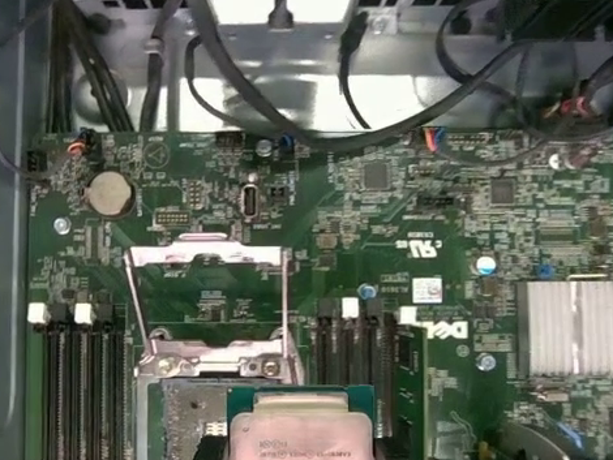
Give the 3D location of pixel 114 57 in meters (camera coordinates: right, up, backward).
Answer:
(-0.098, 0.087, -0.260)

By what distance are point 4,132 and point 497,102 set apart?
0.230 m

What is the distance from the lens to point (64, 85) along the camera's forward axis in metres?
0.255

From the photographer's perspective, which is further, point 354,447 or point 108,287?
point 108,287

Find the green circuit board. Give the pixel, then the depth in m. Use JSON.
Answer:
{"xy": [444, 198], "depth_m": 0.238}

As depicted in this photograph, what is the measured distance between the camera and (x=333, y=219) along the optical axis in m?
0.240

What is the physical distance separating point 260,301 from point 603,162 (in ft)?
0.562

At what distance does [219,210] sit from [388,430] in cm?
12.5

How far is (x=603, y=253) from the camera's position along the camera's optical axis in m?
0.243

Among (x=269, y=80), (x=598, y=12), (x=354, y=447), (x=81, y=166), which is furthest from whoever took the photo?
(x=269, y=80)

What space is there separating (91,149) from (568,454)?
0.716ft

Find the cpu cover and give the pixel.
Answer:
(208, 253)

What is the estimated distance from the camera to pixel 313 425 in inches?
6.07

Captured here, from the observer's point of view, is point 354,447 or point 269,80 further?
point 269,80

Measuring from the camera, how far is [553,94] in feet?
0.828

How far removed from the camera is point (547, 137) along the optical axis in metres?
0.236

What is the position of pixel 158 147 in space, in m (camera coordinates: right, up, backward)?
(-0.069, 0.038, -0.240)

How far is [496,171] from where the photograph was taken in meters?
0.247

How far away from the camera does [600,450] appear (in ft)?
0.771
